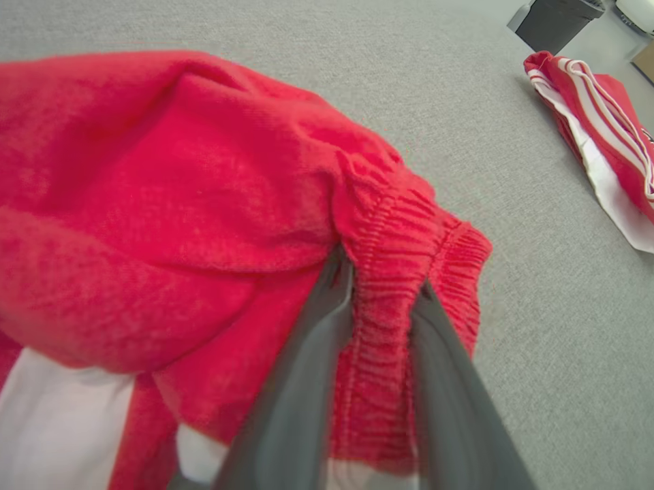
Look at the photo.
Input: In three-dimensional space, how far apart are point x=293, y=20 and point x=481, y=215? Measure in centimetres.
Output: 20.2 cm.
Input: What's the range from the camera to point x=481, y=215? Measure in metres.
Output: 0.206 m.
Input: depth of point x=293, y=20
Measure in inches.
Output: 9.7 in.
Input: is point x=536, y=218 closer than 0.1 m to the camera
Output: No.
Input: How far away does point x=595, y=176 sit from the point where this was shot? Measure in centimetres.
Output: 25.9 cm.
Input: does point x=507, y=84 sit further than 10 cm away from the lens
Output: Yes.
